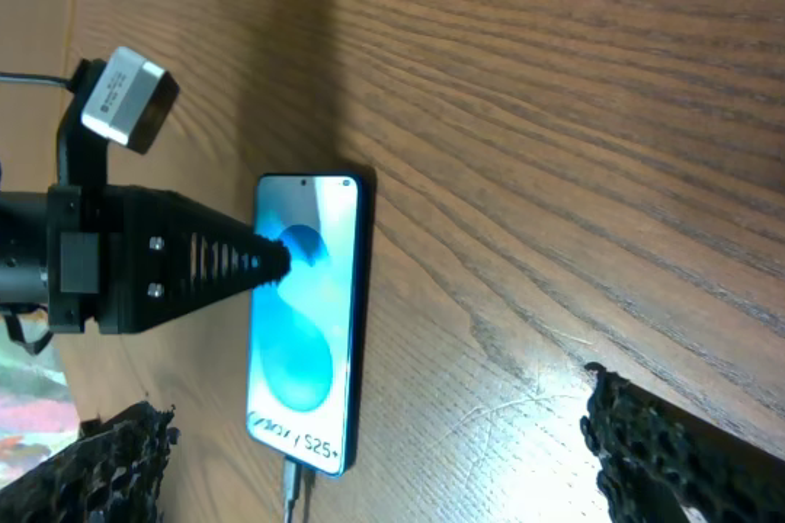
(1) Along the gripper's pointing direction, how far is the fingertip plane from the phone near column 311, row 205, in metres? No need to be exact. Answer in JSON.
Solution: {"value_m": 0.17}
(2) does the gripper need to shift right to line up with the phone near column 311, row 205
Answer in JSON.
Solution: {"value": false}
